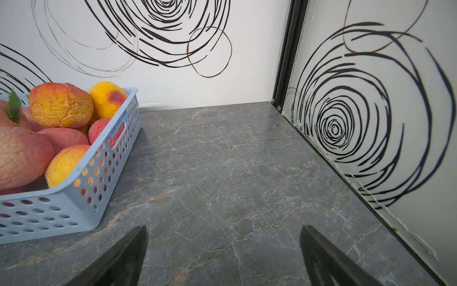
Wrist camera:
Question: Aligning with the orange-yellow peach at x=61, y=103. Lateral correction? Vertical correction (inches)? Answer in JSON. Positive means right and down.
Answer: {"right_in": -9.2, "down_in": -1.3}

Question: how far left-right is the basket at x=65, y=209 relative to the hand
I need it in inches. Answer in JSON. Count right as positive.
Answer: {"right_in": -6.4}

